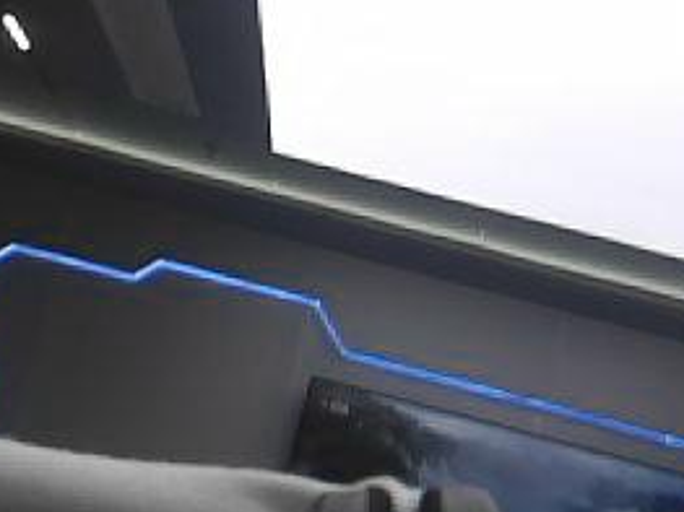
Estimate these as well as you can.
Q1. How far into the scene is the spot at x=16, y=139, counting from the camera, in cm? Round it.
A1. 544 cm

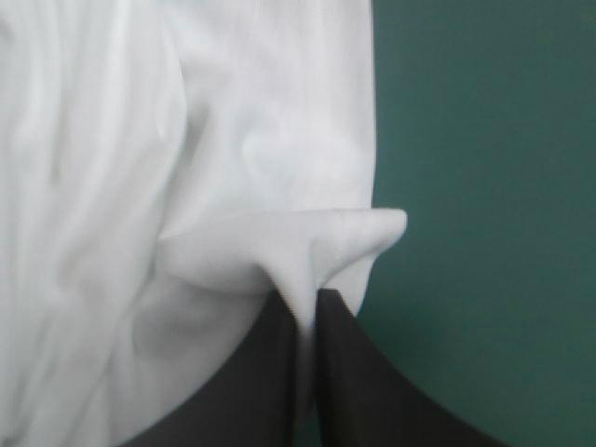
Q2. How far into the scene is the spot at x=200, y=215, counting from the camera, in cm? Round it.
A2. 14 cm

